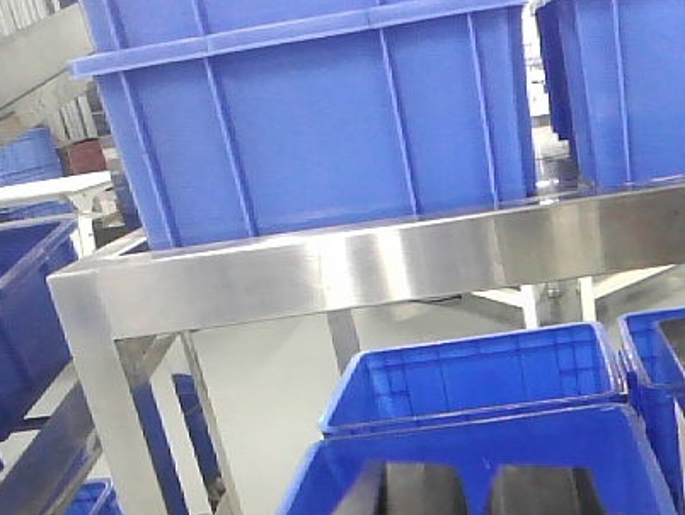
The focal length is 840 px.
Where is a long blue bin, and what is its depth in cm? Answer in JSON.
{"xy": [563, 365], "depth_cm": 140.6}
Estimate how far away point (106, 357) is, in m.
0.66
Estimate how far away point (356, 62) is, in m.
0.63
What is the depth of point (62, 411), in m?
1.03
